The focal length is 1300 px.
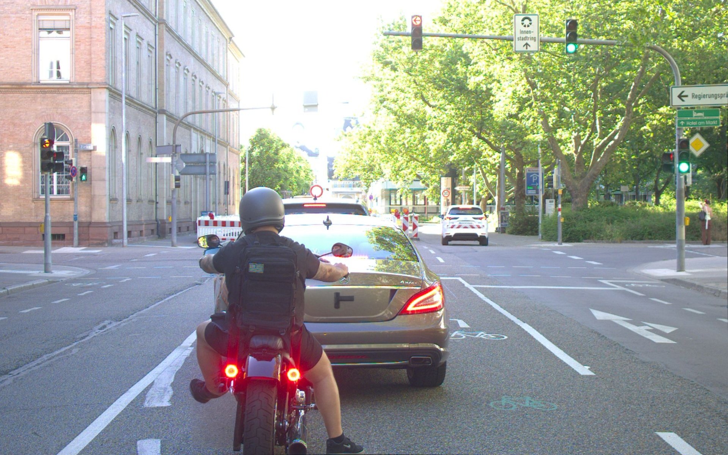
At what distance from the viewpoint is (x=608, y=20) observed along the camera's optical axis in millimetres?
48943

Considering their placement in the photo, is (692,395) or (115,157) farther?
(115,157)

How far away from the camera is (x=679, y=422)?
9234 millimetres

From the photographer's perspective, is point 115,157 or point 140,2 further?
point 140,2

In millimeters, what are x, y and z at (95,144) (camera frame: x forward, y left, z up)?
(48014, 9829, 2869)

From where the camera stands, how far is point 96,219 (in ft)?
159

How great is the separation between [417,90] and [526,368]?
64.8 m

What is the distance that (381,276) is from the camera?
383 inches

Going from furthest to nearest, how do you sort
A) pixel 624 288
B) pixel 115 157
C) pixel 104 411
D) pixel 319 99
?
pixel 319 99
pixel 115 157
pixel 624 288
pixel 104 411

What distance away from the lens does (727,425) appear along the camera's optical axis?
9.22 m

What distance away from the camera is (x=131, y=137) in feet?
168

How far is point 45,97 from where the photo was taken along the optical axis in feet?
159

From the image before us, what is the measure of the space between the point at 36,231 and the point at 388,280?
133 ft

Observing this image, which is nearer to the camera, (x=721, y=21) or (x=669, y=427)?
(x=669, y=427)

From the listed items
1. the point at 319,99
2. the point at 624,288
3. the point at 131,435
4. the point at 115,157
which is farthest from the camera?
the point at 319,99

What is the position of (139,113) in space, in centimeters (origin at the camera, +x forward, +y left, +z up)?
(5332, 910, 447)

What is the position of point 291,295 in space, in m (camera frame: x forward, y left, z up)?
(7.09, 0.38, -0.39)

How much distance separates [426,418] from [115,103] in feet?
133

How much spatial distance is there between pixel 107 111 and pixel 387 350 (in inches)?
1582

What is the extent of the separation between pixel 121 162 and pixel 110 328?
3313cm

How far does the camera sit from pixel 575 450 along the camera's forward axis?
8.21 meters

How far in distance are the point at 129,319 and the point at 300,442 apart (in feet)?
37.3

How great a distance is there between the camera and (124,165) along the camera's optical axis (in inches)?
1999
